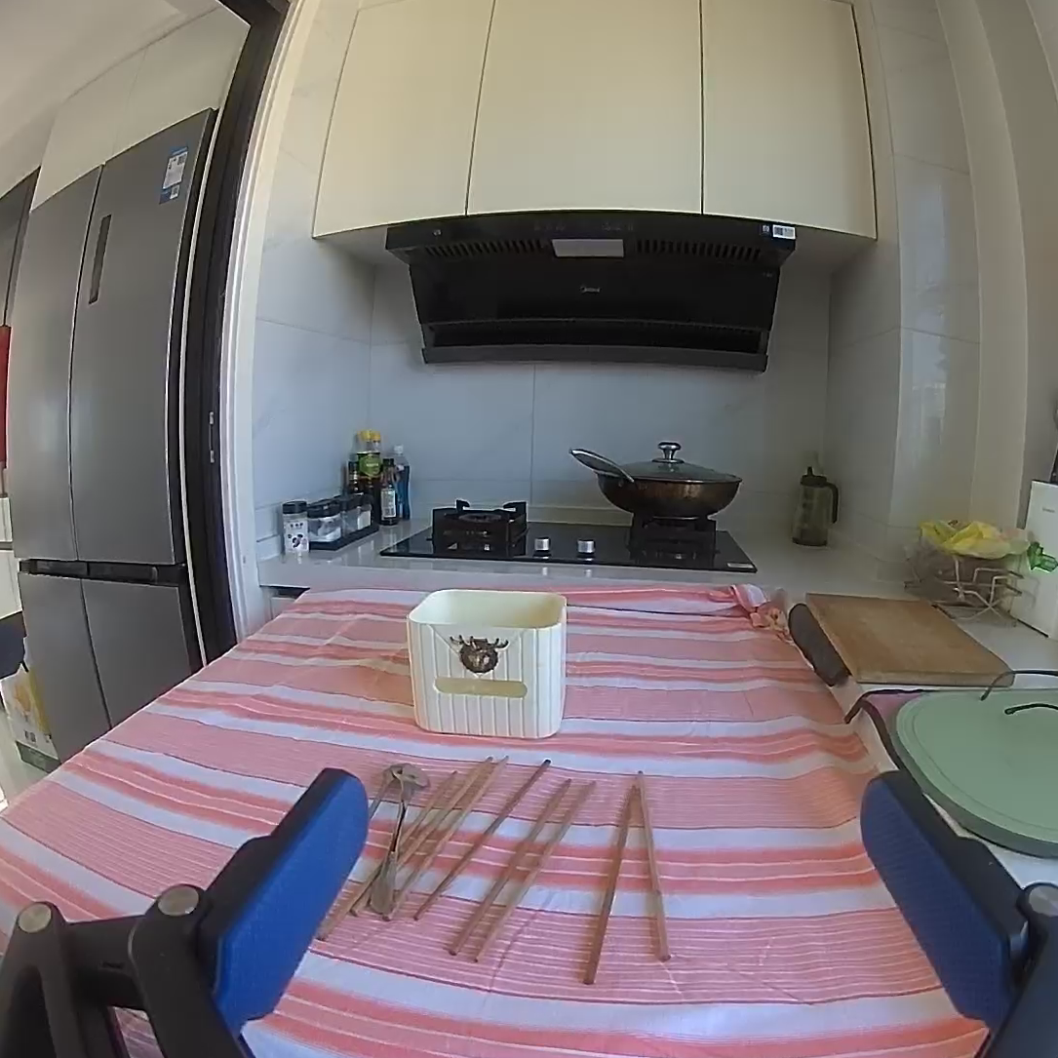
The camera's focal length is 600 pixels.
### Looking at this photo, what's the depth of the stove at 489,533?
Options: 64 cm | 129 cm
129 cm

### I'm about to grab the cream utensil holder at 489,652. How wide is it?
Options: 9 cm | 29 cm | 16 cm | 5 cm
16 cm

